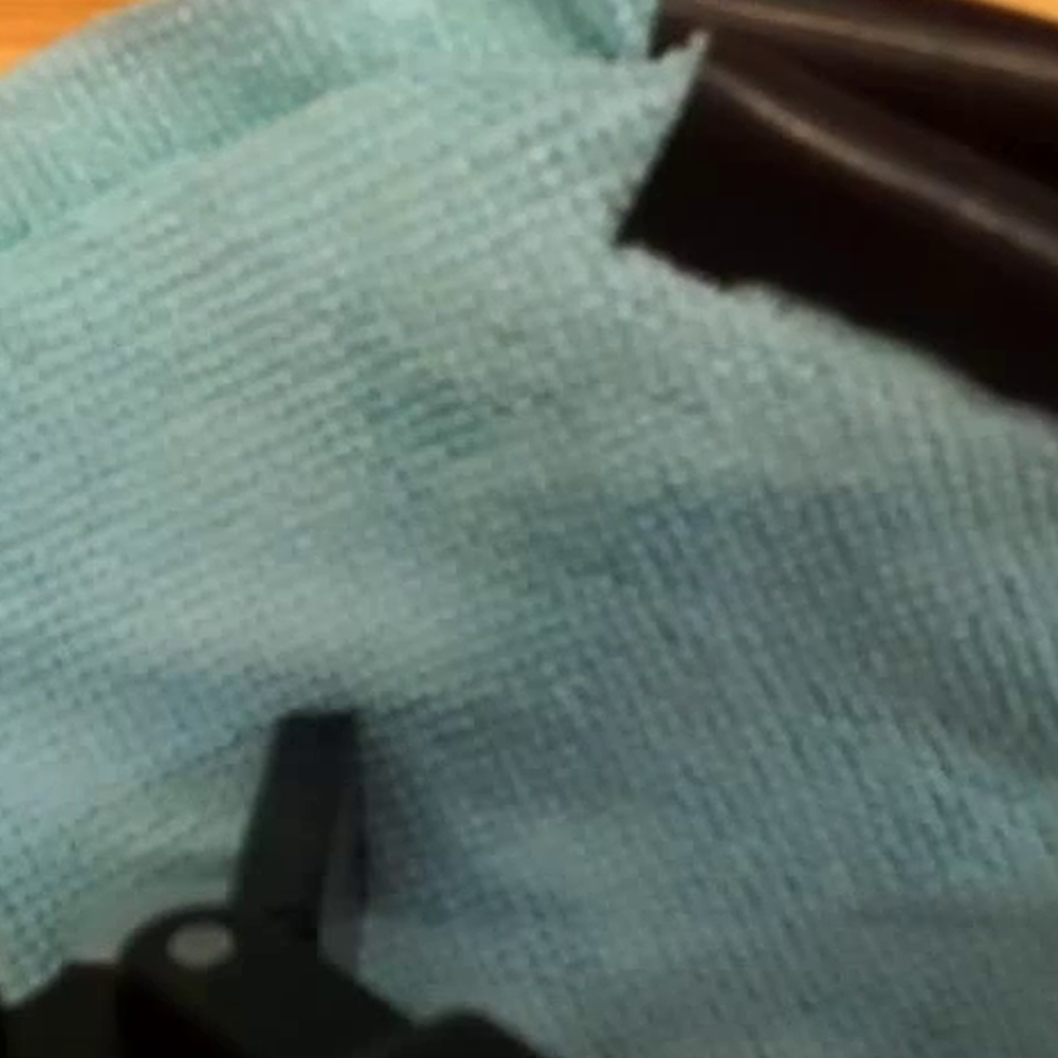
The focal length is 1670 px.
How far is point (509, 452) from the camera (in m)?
0.151
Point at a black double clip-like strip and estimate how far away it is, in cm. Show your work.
Position in the image: (965, 167)
Endpoints: (922, 348), (1016, 12)
Size in the image = √((1016 − 922)² + (348 − 12)²) = 349 px
Real size ≈ 3.0 cm
Distance from the camera = focal length × real size ÷ size in the image = 1670 × 3.0 ÷ 349 = 14.4 cm
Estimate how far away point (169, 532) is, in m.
0.156
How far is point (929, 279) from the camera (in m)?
0.143
